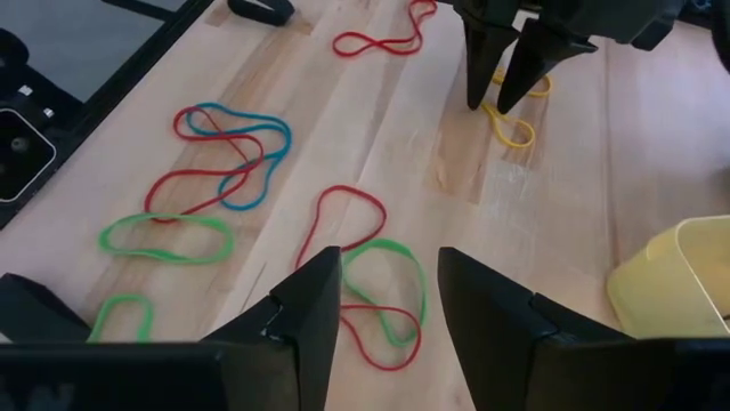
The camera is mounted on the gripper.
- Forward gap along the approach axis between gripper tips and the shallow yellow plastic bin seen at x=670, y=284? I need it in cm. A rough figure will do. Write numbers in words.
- seven centimetres
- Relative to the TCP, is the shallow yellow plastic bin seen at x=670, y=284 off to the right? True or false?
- true
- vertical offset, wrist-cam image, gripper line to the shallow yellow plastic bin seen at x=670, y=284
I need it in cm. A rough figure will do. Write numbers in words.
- down five centimetres
